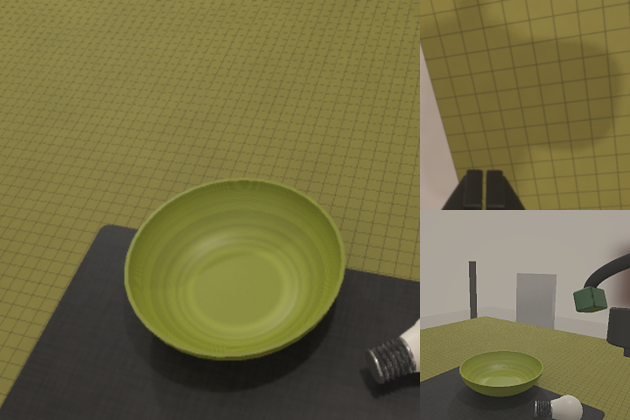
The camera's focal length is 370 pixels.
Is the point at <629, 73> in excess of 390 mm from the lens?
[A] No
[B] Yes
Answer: [A] No
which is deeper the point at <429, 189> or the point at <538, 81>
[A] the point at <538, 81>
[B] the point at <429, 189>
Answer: [B] the point at <429, 189>
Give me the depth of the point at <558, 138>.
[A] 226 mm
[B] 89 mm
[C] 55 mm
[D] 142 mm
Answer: [A] 226 mm
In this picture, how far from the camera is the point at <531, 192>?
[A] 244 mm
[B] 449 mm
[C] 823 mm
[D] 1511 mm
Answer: [A] 244 mm
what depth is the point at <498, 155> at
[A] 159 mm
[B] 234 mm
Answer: [B] 234 mm
